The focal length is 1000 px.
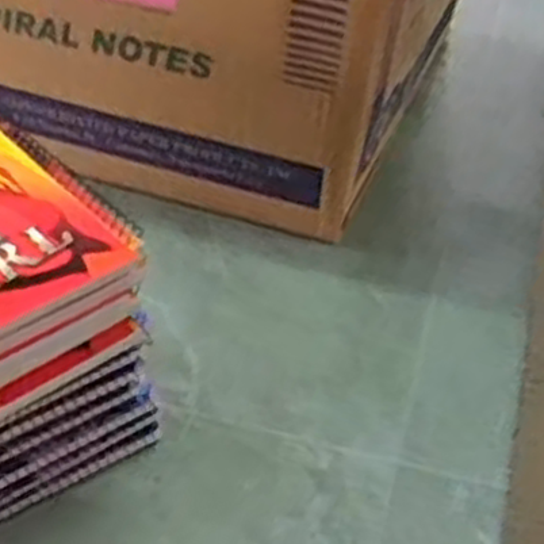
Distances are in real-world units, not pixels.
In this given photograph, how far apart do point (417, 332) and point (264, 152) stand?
16.4 centimetres

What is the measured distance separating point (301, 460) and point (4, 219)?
23.7 centimetres

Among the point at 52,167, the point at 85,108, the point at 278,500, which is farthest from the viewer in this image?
the point at 85,108

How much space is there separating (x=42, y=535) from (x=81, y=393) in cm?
8.0

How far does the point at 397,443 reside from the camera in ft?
1.985

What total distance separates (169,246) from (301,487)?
0.225 metres

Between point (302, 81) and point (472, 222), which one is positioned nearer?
point (302, 81)

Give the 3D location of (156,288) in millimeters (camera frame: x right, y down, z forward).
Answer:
(-79, 11, 677)

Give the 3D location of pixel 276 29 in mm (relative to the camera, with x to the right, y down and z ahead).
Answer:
(2, -149, 641)

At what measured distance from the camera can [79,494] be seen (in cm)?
54.6

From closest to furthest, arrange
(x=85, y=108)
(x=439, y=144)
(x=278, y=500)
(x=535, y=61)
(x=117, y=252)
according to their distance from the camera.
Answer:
(x=117, y=252), (x=278, y=500), (x=85, y=108), (x=439, y=144), (x=535, y=61)

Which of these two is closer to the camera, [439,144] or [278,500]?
[278,500]

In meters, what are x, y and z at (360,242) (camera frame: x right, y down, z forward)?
(0.063, -0.020, 0.736)

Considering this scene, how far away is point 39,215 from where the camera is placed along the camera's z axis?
0.451 meters

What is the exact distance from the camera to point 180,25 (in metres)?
0.667

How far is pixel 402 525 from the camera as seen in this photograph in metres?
0.559

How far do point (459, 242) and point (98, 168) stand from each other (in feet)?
0.905

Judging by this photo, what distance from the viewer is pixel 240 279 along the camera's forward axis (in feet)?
2.291

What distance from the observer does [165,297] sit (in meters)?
0.673

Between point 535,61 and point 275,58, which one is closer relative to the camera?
point 275,58

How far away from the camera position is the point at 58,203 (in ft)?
1.500

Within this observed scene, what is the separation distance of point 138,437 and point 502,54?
0.581m

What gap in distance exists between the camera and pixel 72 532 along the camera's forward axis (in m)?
0.525
